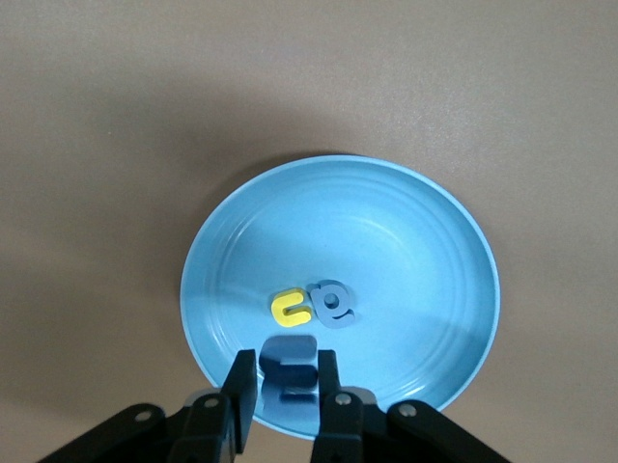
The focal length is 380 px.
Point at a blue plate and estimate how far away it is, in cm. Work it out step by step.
Position in the image: (363, 226)
Edge pixels: (183, 325), (493, 257)
Size in the image = sqrt((493 - 183)^2 + (325 - 257)^2) = 317 px
Physical size: about 19.5 cm
Depth = focal length * physical size / size in the image = 380 * 19.5 / 317 = 23.4 cm
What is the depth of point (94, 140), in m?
0.232
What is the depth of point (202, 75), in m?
0.219
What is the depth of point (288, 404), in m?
0.146
